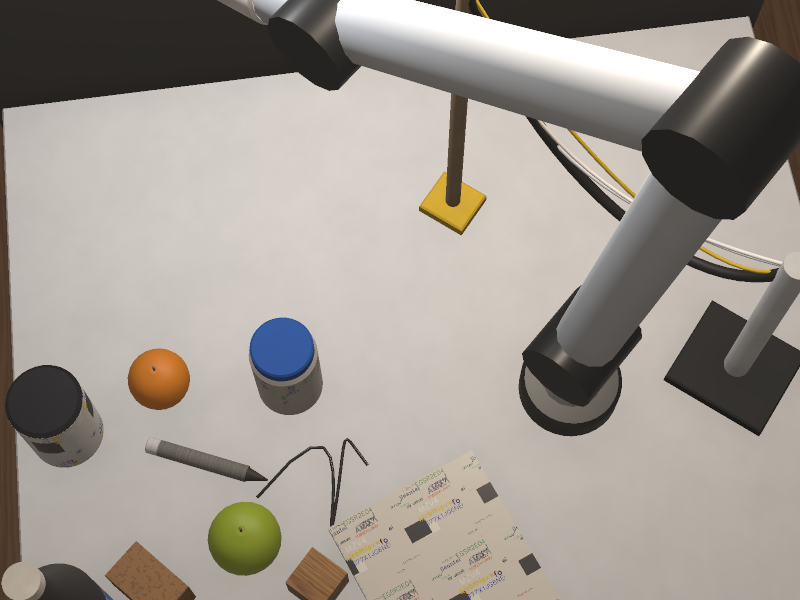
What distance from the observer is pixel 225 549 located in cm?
136.8

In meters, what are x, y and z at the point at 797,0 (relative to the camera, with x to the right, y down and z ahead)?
(0.709, -0.534, 2.568)

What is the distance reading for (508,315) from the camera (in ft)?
4.99

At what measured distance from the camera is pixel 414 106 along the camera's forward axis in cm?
161.6

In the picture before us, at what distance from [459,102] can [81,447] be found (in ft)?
1.65

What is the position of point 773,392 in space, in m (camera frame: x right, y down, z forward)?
(0.382, 0.095, 1.471)

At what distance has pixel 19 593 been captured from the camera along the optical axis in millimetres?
1112

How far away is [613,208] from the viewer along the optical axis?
135.2 cm

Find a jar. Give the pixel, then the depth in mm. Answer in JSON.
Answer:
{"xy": [286, 366], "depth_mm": 1376}

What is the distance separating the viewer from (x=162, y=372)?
143.8 centimetres

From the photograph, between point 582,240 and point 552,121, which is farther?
point 582,240

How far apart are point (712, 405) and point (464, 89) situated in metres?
0.57

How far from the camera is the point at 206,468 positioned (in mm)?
1446

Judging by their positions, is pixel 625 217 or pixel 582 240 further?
pixel 582 240

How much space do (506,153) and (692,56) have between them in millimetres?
248

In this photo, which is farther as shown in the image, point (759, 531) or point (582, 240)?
point (582, 240)

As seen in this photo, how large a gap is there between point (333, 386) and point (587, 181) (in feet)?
1.15

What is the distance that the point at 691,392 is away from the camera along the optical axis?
147.4cm
